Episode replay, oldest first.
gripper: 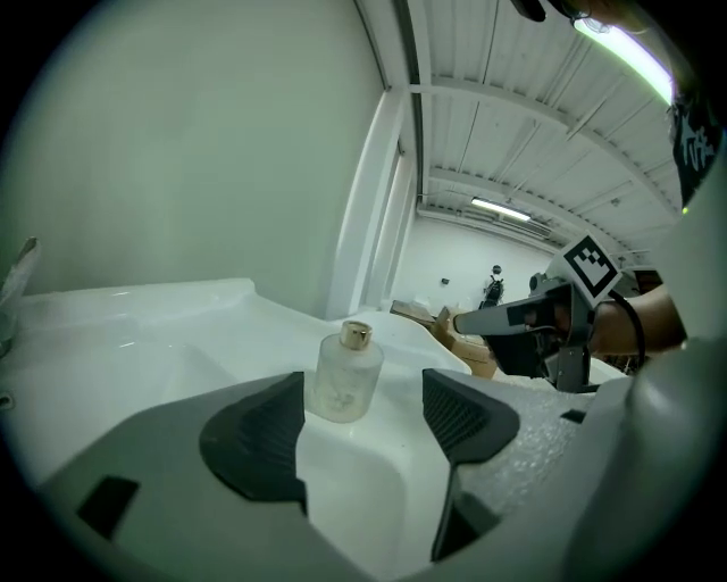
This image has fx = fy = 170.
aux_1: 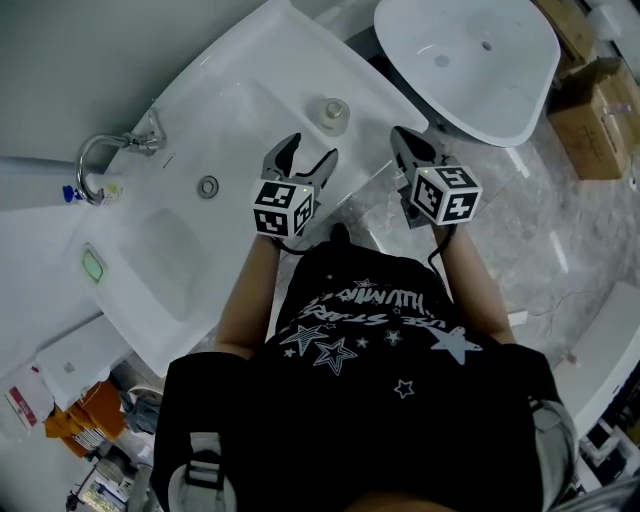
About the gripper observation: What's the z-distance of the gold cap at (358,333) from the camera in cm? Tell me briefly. About 15.7 cm from the camera.
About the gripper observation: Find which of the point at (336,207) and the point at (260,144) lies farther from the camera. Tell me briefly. The point at (336,207) is the more distant one.
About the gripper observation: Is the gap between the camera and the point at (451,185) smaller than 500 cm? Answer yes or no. yes
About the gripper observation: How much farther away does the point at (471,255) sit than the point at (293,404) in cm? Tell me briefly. Estimated 400.9 cm.
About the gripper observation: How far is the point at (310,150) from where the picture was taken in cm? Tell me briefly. Estimated at 64.6 cm.
